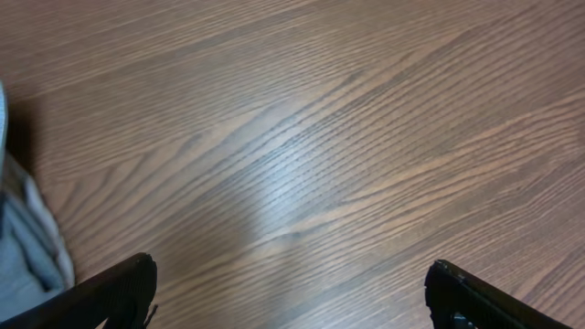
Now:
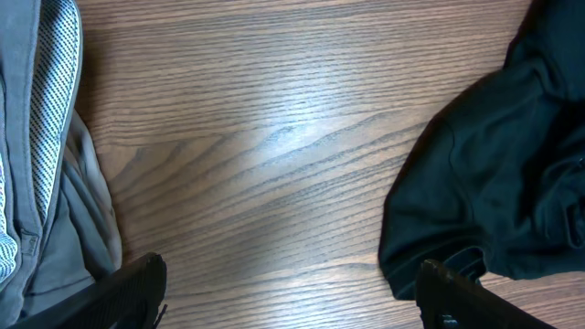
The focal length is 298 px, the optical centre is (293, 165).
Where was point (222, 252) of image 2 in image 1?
[165, 252]
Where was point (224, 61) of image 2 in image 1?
[134, 98]
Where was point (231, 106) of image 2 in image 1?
[147, 129]
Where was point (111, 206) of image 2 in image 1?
[58, 233]
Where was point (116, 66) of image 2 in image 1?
[47, 122]
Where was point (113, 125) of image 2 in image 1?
[52, 168]
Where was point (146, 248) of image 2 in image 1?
[96, 264]
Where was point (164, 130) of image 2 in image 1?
[94, 161]
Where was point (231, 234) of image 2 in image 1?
[169, 234]
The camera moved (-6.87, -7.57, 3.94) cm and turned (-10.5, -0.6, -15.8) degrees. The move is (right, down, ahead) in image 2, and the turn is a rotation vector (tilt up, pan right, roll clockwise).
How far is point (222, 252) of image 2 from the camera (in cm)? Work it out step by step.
Same point in image 1: (165, 252)
Lens distortion: small
Without the rotation = (165, 252) rotated by (10.5, 0.6, 15.8) degrees = (161, 159)
Disparity in y = 159 - 252 = -93 px
Pixels from centre = 159 - 165 = -6 px
Depth = (focal length × move down - pixels from centre × move ahead) / disparity = (298 × (-7.57) - (-6) × 3.94) / (-93) = (-2255.86 - (-23.64)) / (-93) = -2232.22 / (-93) = 24.0 cm
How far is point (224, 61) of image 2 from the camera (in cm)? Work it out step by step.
Same point in image 1: (134, 98)
Lens distortion: small
Without the rotation = (134, 98) rotated by (10.5, 0.6, 15.8) degrees = (160, -6)
Disparity in y = -6 - 61 = -67 px
Pixels from centre = -6 - 165 = -171 px
Depth = (focal length × move down - pixels from centre × move ahead) / disparity = (298 × (-7.57) - (-171) × 3.94) / (-67) = (-2255.86 - (-673.74)) / (-67) = -1582.12 / (-67) = 23.6 cm
